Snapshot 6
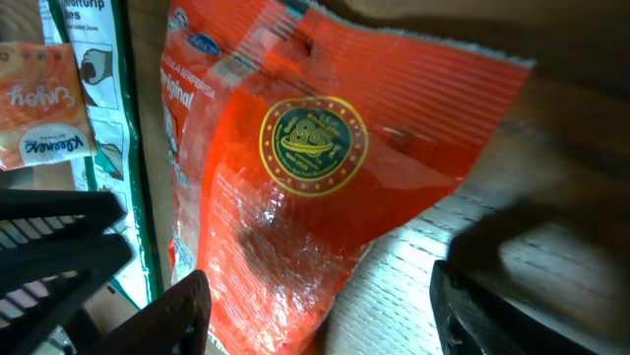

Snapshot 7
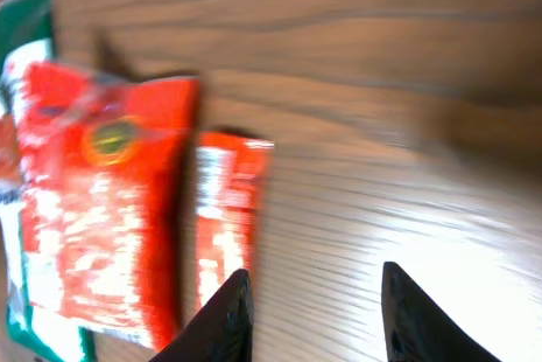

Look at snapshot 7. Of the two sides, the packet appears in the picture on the left.
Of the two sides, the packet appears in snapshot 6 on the left.
